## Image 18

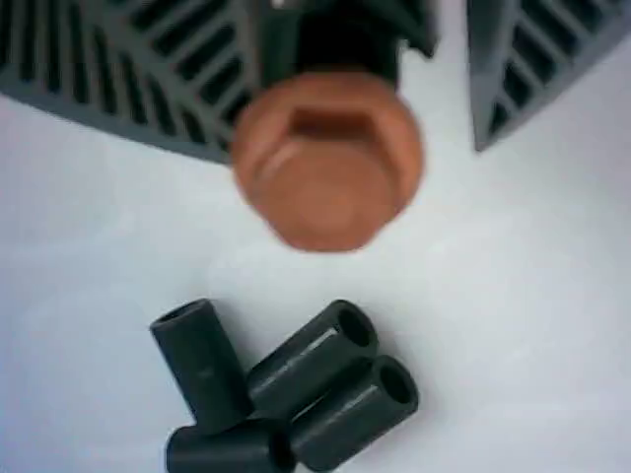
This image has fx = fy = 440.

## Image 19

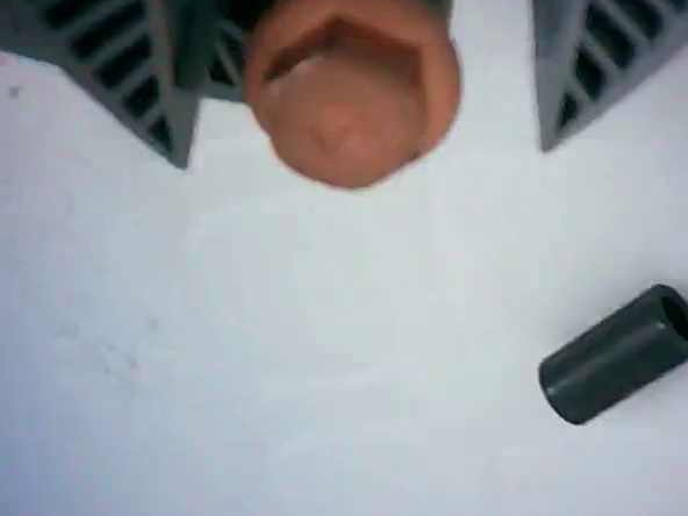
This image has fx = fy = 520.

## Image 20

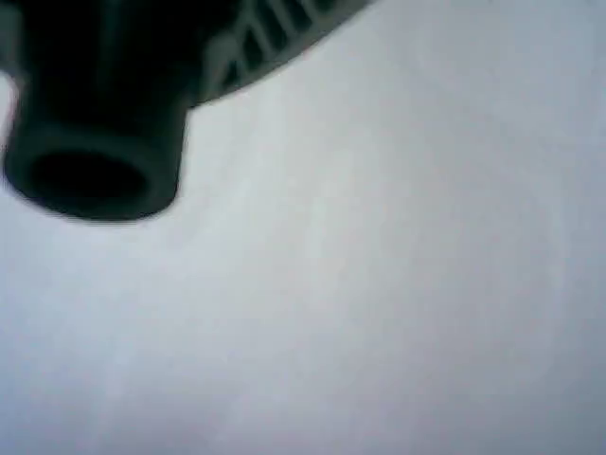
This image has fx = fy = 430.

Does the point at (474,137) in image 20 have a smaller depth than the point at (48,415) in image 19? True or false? true
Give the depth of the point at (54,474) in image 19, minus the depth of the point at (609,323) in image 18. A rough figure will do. -67 millimeters
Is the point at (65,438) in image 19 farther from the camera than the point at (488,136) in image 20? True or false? true
